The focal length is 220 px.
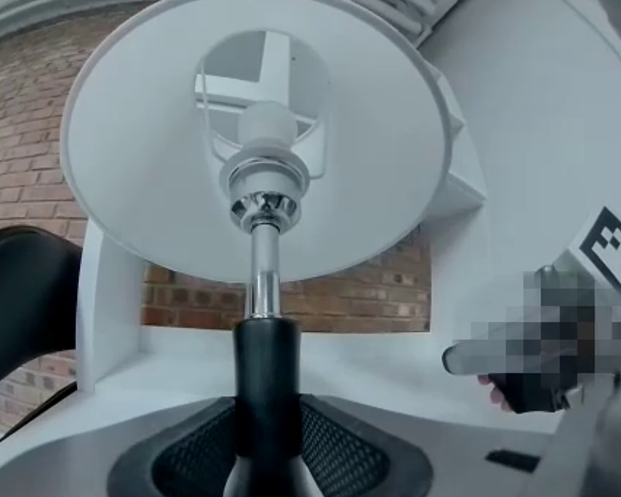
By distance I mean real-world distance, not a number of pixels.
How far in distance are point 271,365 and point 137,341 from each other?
0.48m

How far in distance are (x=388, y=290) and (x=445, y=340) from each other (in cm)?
27.6

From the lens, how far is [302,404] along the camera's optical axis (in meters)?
0.09

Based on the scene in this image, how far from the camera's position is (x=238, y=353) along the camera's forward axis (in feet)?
0.30

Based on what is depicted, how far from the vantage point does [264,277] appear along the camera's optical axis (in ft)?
0.35

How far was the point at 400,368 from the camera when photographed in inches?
21.65

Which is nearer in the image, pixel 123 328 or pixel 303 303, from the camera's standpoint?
pixel 123 328

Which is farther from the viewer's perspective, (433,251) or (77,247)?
(433,251)

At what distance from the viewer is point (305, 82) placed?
0.61 m

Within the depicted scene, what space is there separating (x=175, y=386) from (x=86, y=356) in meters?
0.14

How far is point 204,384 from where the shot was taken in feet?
0.96

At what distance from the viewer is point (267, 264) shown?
0.11 metres

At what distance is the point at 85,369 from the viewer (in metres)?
0.17

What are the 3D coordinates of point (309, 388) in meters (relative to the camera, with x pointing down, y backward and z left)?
(0.258, -0.363, -0.008)

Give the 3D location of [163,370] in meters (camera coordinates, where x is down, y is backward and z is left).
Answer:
(0.221, -0.302, 0.261)

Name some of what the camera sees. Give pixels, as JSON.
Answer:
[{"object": "white shade", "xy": [129, 143]}]

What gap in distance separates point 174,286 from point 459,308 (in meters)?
0.91

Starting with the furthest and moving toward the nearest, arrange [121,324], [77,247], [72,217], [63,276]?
[72,217] → [121,324] → [77,247] → [63,276]
